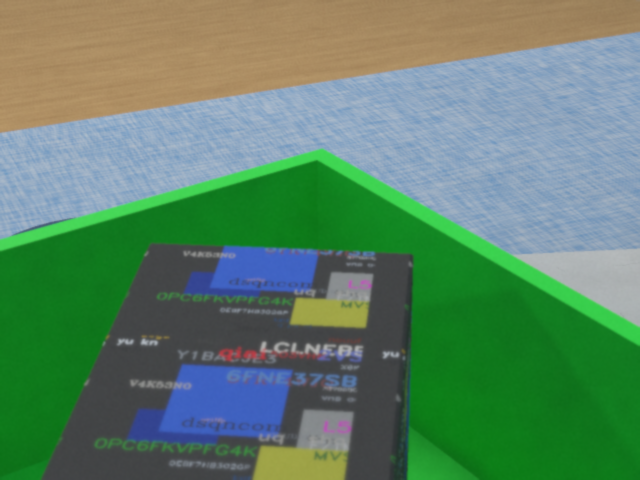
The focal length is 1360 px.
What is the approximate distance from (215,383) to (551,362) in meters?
0.114

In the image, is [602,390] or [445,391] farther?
[445,391]

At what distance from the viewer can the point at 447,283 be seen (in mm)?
383

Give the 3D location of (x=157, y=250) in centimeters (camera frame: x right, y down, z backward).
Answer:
(-3.9, 0.2, -32.5)

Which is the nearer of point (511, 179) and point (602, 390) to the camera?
point (602, 390)

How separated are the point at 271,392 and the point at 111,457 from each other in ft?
0.118

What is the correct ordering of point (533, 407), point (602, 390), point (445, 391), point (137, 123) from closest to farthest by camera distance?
point (602, 390) < point (533, 407) < point (445, 391) < point (137, 123)

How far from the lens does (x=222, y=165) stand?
23.99 inches

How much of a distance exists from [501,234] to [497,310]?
18.3cm

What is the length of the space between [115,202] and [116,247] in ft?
0.615

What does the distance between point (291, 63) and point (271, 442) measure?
7.464ft

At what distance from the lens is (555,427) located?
1.179ft

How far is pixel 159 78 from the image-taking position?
7.993ft

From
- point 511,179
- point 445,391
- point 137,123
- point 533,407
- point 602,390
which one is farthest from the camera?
point 137,123

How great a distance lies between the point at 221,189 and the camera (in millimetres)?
406

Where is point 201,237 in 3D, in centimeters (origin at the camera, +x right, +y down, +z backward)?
(-3.5, -0.1, -40.8)

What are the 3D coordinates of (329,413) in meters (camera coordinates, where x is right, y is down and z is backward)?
(0.002, 0.034, -0.264)

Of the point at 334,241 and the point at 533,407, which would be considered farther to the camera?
the point at 334,241

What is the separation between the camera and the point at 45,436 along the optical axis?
40.2cm

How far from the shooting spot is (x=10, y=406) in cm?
39.1

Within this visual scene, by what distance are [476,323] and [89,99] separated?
2.037 meters

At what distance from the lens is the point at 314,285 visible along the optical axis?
309 millimetres

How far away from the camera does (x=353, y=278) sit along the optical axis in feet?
1.024
